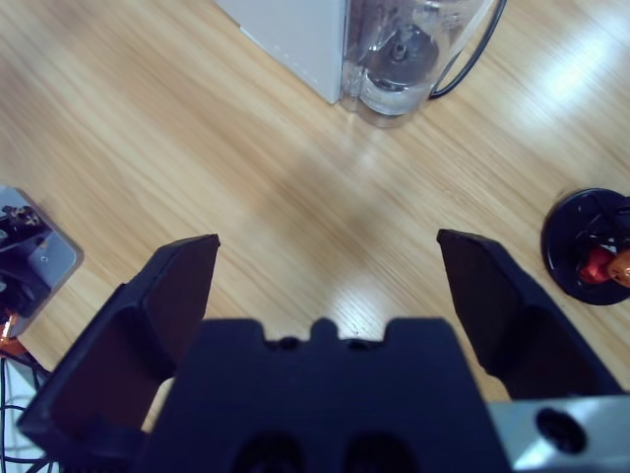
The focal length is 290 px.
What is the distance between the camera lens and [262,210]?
0.935ft

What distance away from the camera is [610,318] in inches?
10.85

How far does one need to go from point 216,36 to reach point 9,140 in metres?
0.242

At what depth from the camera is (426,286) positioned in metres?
0.280

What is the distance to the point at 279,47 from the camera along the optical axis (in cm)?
26.8

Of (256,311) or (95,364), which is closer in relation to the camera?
(95,364)

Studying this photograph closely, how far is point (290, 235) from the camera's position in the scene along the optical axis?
284mm

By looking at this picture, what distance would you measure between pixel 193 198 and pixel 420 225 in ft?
0.732

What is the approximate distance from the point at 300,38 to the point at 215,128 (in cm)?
11.7

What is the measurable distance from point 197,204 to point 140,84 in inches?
5.45

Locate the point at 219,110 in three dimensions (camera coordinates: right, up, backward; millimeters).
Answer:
(-104, 139, -291)

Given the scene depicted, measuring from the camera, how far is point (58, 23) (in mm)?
298

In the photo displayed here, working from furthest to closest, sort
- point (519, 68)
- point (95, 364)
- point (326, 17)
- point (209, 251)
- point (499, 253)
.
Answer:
point (519, 68) → point (326, 17) → point (209, 251) → point (499, 253) → point (95, 364)

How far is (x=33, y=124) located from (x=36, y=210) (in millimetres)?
91

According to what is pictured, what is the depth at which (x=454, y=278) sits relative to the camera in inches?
4.32

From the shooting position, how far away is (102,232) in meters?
0.285

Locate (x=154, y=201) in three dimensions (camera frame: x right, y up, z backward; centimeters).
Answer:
(-16.6, 4.8, -28.7)

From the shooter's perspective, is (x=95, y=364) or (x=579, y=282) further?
(x=579, y=282)

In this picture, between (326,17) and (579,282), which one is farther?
(579,282)

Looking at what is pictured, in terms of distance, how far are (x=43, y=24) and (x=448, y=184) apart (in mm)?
466

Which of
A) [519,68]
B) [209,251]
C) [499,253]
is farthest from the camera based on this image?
[519,68]

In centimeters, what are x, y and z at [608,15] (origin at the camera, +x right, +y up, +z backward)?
(30.8, 25.3, -29.0)

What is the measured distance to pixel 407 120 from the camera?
0.281 m
